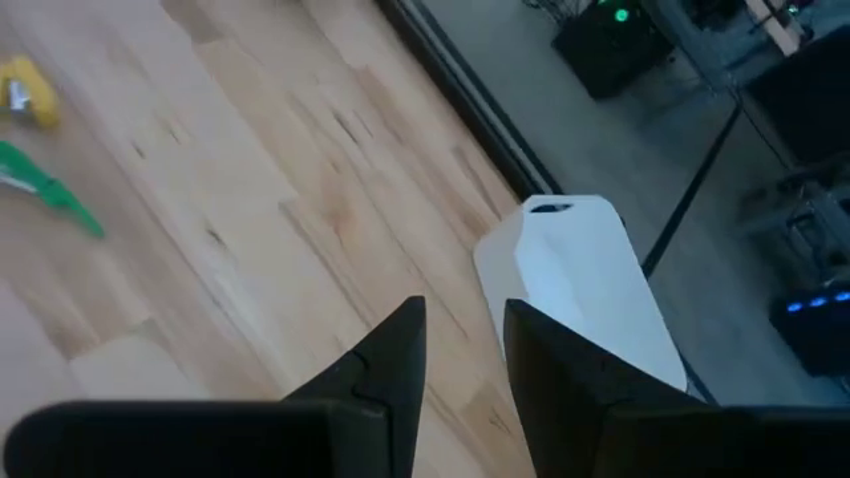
Q: How far away along the pointing direction is the green clip from the gripper fingertips? Answer in a sentence.
A: The approach depth from the fingertips to the green clip is about 14.3 cm.
Q: how far is the green clip off the gripper centerline, left or right? Answer in a sentence.
A: The lateral move that lines the hand up with the green clip is 23.7 cm to the left.
Q: In the camera on the hand, the green clip is how much up or down from the gripper center line? Answer in a sentence.
A: Relative to where the jaws point in the wrist view, the green clip is 0.6 cm up.
